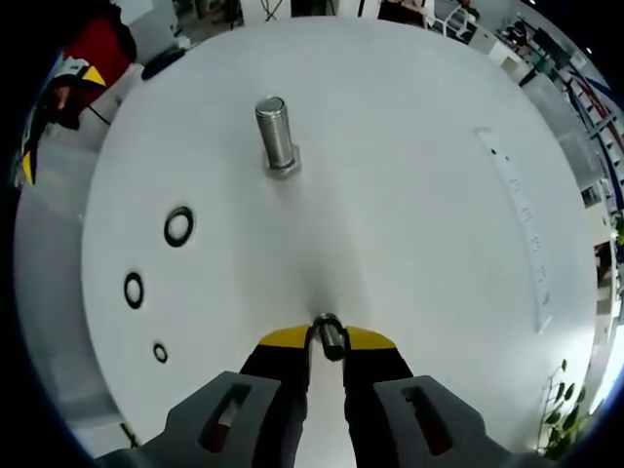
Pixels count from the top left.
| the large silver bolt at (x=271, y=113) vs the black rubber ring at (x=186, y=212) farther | black rubber ring |
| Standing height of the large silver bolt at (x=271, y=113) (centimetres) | 6.5 |
